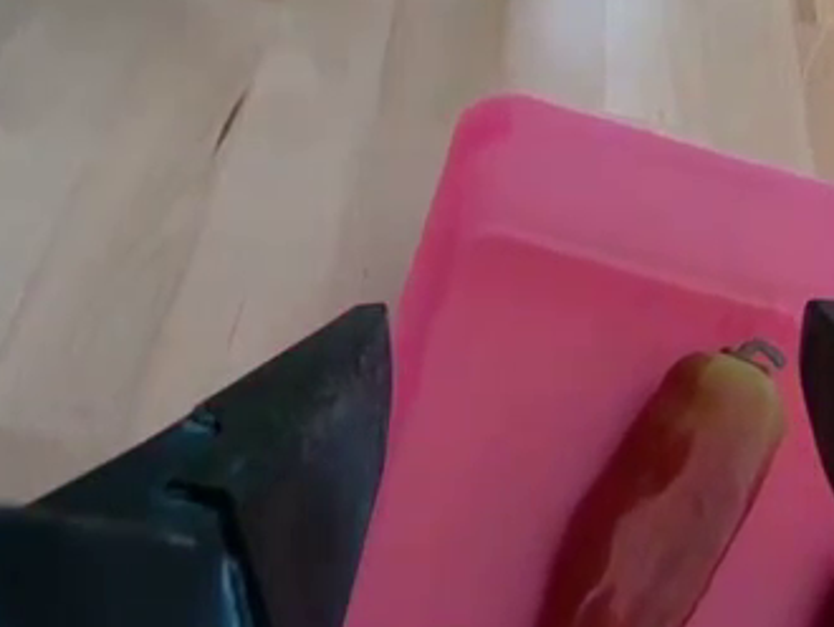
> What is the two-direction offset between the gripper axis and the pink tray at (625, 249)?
right by 1.2 inches, down by 2.5 inches
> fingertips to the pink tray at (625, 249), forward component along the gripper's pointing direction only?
7.0 inches
